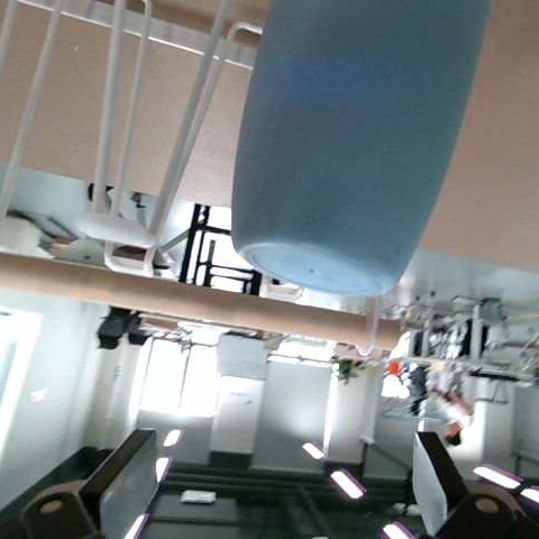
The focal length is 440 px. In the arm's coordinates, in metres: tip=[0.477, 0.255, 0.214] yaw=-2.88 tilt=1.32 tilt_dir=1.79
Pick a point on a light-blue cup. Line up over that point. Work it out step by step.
Light-blue cup: pixel (361, 84)
Going straight down, the gripper lands at: (310, 285)
Offset right in the image ≈ 0.009 m
Offset up in the image ≈ 0.042 m
Image right, in the arm's axes = (cos(yaw), sin(yaw)) = (cos(-2.88), sin(-2.88)) = (-0.966, -0.259)
Image up, in the arm's axes = (-sin(yaw), cos(yaw)) = (0.259, -0.966)
Move = offset right × image right + offset up × image up = 0.009 × (-0.966, -0.259) + 0.042 × (0.259, -0.966) = (0.002, -0.043) m
Target = tip + move = (0.477, 0.255) + (0.002, -0.043) = (0.479, 0.212) m
Length of the move = √(0.002² + (-0.043)²) = 0.043 m
Lined up before moving (within 0.02 m)? 0.043 ≥ 0.02, so no
